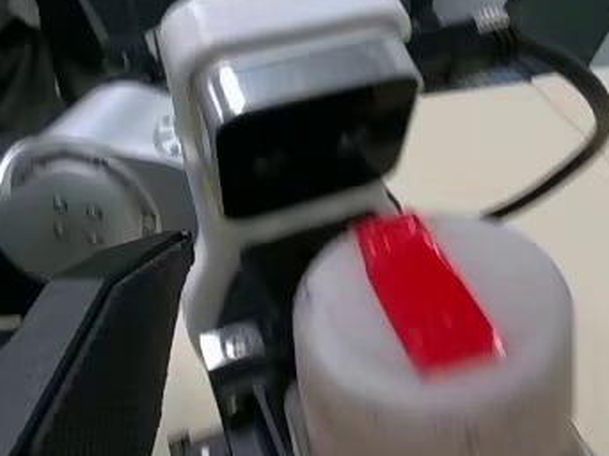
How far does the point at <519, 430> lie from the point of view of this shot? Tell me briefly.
3.4 in from the camera.

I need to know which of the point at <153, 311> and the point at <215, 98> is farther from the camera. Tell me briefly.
That's the point at <215, 98>.

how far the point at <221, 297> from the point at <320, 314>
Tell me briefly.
Looks like 2.7 in.

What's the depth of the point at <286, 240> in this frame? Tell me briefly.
Roughly 6.1 in from the viewpoint.

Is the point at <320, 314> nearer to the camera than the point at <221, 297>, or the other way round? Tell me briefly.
That's the point at <320, 314>.

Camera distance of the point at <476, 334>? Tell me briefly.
Close to 3.5 in.

